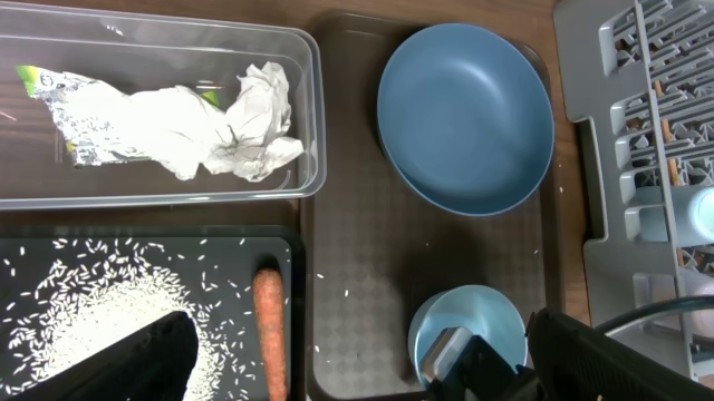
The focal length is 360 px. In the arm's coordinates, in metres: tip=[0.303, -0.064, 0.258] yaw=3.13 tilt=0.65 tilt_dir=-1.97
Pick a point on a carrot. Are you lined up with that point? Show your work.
Carrot: pixel (266, 283)
Where the gripper would land if lowered straight down: (281, 274)
Error right in the image ≈ -0.014 m
Error up in the image ≈ -0.008 m
Image right, in the arm's axes = (cos(yaw), sin(yaw)) = (cos(3.13), sin(3.13)) = (-1.000, 0.012)
Image up, in the arm's axes = (-sin(yaw), cos(yaw)) = (-0.012, -1.000)
Move = error right × image right + error up × image up = -0.014 × (-1.000, 0.012) + (-0.008) × (-0.012, -1.000) = (0.014, 0.008) m
Goal = tip + move = (0.303, -0.064) + (0.014, 0.008) = (0.317, -0.056) m
Distance to move = √(0.014² + 0.008²) = 0.016 m
Lined up (within 0.02 m)? 0.016 < 0.02, so yes
